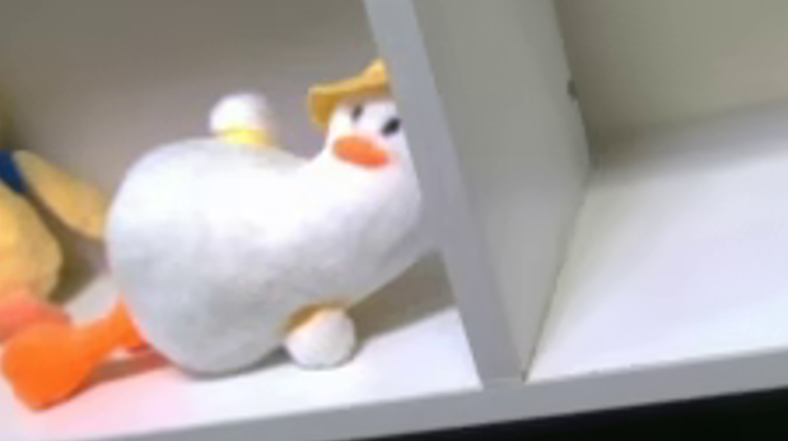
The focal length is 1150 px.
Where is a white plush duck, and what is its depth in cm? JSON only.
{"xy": [257, 232], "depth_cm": 35.1}
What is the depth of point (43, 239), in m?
0.483
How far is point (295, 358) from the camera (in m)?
0.370
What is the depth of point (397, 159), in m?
0.343
